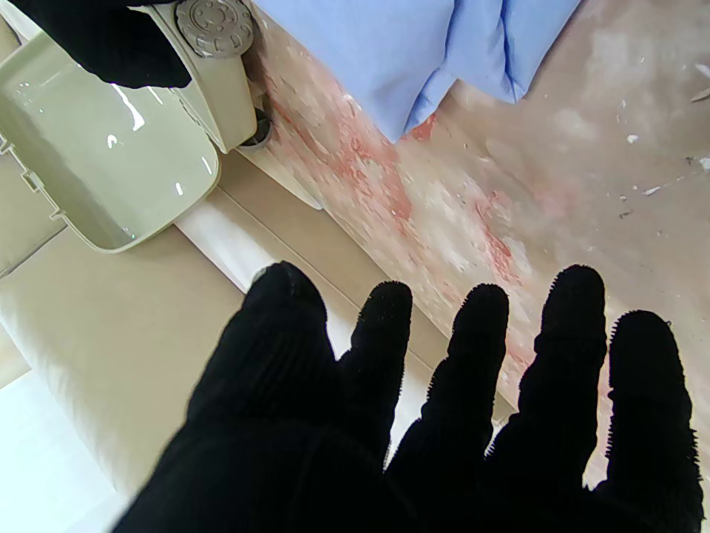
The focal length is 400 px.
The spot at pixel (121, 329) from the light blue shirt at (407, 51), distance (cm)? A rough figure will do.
49 cm
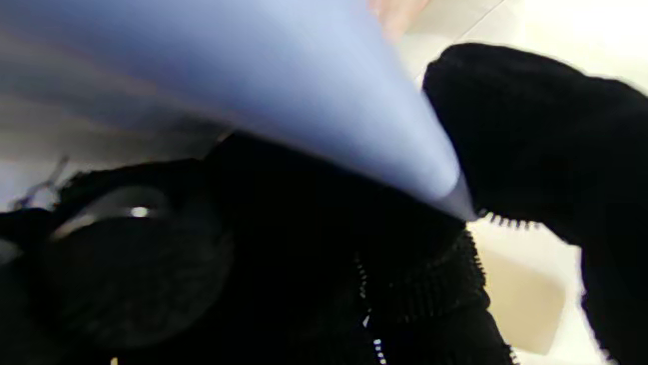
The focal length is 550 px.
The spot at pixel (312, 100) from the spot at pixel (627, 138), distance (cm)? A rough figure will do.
4 cm
